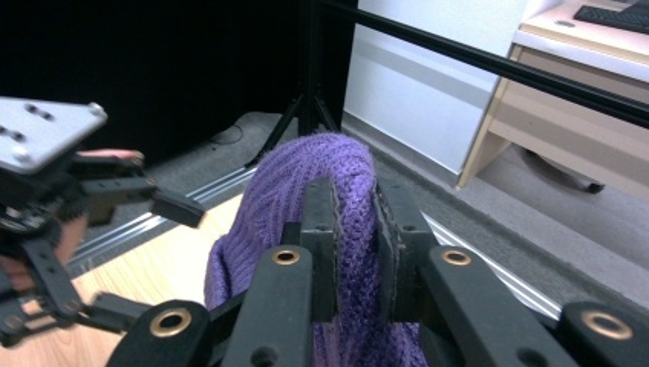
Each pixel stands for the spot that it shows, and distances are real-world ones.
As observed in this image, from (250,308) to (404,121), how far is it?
5.407 feet

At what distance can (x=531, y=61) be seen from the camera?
1108 millimetres

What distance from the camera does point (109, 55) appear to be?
1.175 metres

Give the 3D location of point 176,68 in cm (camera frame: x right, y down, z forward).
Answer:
(-61.1, -47.9, 137.5)

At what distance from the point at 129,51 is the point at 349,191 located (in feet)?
4.625

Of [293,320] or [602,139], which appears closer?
[293,320]

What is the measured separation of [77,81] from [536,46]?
5.090 ft

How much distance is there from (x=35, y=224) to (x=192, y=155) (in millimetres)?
1625

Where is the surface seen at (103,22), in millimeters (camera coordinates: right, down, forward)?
(-742, -542, 1110)

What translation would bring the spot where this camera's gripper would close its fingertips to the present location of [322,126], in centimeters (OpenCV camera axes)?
(-1.8, -30.5, 163.1)

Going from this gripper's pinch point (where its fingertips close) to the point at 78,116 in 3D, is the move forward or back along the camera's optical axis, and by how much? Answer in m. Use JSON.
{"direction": "forward", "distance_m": 0.082}

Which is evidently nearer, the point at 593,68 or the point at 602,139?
the point at 593,68

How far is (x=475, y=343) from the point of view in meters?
0.051

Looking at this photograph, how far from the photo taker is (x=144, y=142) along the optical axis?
146.7cm

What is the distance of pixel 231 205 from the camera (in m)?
0.617

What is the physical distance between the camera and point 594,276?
1.220 meters

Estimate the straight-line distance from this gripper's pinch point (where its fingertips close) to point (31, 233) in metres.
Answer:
0.183

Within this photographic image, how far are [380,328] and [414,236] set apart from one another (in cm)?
3.0

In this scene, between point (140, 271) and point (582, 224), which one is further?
point (582, 224)

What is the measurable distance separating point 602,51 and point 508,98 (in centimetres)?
30.6

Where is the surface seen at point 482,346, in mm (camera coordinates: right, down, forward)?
(24, 24, 49)

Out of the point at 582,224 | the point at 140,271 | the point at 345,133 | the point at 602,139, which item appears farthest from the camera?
the point at 345,133

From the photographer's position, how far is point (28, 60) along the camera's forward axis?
1031mm

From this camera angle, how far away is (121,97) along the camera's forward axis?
1.283 metres

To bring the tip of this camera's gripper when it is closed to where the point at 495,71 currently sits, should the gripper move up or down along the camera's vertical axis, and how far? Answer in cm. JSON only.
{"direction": "up", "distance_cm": 31.8}

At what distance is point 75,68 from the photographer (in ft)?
3.696

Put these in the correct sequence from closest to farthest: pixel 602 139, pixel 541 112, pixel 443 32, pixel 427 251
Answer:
1. pixel 427 251
2. pixel 602 139
3. pixel 541 112
4. pixel 443 32
